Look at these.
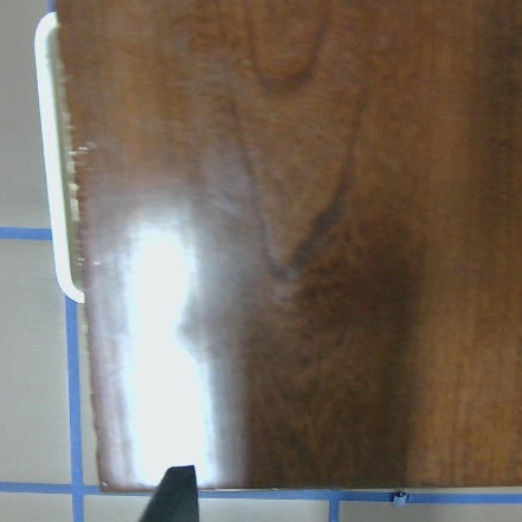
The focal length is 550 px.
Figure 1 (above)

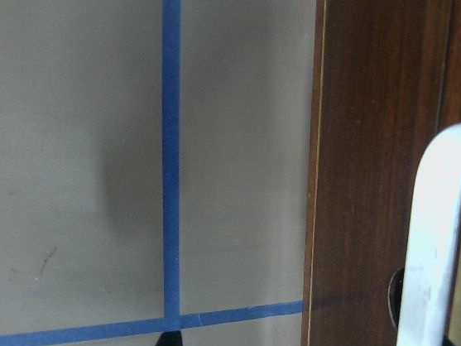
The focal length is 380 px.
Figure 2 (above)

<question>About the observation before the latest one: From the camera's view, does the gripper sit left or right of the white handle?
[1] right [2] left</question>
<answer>[1]</answer>
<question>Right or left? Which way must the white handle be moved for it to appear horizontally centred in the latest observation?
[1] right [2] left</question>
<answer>[2]</answer>
